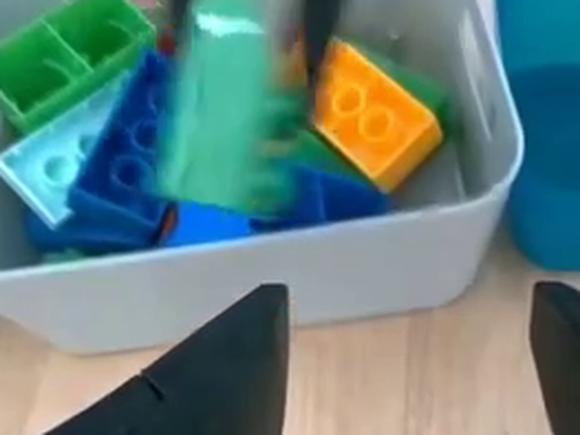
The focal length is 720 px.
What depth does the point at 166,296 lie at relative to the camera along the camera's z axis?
0.238 meters

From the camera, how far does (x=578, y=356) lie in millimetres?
87

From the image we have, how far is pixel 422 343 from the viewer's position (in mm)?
267

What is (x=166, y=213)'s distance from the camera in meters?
0.259

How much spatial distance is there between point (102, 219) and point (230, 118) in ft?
0.381

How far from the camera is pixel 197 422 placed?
6.6 centimetres

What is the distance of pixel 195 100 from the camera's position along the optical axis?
0.161 m

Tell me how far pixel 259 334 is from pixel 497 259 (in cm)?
20.8

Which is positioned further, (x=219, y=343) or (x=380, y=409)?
(x=380, y=409)

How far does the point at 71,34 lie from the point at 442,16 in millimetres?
146

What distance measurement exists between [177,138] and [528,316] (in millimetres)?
162

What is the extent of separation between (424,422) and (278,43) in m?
0.155

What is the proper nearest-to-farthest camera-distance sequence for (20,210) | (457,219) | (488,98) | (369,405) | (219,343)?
(219,343) → (457,219) → (488,98) → (369,405) → (20,210)

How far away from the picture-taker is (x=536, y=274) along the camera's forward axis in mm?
272

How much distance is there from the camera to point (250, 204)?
0.551ft

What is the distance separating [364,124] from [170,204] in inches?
2.98

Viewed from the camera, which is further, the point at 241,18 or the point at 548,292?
the point at 241,18

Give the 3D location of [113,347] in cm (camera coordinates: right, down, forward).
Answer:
(-6.7, 4.9, 27.9)

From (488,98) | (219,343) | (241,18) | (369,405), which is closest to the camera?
(219,343)

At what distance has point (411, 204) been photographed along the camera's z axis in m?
0.291

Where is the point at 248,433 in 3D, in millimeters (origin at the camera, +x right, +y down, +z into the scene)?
(-4, 24, 80)

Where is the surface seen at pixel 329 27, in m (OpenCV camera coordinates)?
(0.009, -0.043, 0.159)

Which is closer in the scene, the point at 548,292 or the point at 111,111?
the point at 548,292
